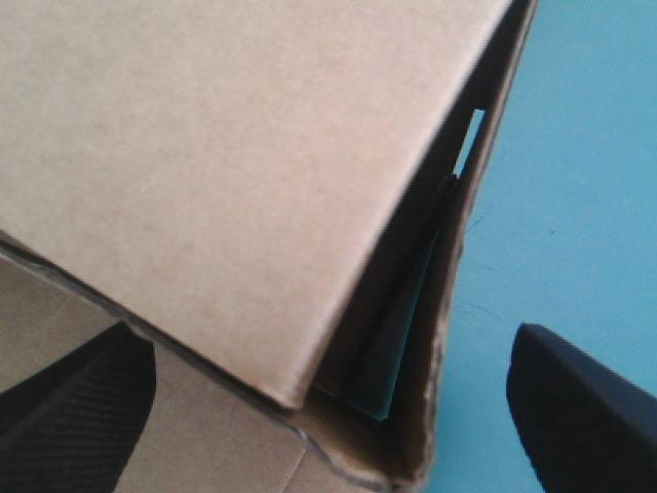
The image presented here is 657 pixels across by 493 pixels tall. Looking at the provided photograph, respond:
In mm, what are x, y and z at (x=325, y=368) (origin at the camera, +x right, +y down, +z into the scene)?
(-1, 75, 262)

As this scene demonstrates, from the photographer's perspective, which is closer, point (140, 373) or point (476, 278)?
point (140, 373)

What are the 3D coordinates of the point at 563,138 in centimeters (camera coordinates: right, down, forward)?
(12.9, -4.6, 28.1)

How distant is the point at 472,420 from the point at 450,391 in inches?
0.64

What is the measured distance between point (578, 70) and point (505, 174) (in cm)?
7.6

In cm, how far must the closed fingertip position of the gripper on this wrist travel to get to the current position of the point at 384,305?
14.8

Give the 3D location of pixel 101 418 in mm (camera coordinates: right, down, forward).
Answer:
(-43, 37, 97)

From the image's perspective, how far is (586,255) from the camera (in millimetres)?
262

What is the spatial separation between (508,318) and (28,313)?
0.259 m

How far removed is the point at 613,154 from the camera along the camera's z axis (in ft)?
0.902

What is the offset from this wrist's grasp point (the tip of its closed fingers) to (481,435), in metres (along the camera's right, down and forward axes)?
(0.072, 0.070, 0.122)

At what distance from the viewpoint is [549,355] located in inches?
4.03

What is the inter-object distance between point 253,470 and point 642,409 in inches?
8.18

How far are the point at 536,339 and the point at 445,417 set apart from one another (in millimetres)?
156

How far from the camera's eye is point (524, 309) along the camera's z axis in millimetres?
258

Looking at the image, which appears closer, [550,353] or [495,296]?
[550,353]

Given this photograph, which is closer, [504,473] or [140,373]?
[140,373]

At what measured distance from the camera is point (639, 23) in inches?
11.58

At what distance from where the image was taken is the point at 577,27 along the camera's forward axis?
0.297m

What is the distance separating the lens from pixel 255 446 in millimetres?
252

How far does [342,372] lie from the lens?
0.854 feet

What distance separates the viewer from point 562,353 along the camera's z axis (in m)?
0.102

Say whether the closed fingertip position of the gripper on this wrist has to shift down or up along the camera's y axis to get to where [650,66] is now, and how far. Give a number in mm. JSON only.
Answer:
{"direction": "up", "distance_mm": 120}

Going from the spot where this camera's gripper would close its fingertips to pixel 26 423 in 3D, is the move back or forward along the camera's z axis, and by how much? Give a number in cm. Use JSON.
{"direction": "back", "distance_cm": 4.8}
